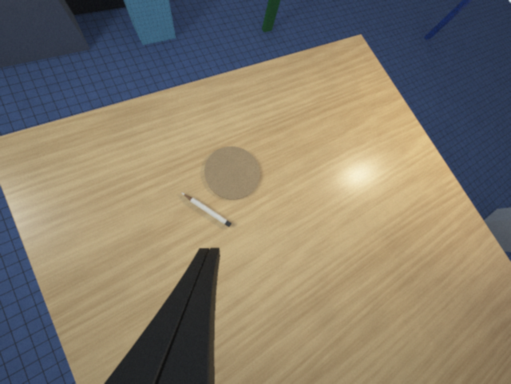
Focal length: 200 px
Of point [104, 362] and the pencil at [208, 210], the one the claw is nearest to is the pencil at [208, 210].
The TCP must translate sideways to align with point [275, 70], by 84 mm to the right.
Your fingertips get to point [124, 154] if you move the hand 179 mm to the left, 28 mm up and 223 mm forward.
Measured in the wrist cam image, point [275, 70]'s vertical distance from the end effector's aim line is 178 mm up.
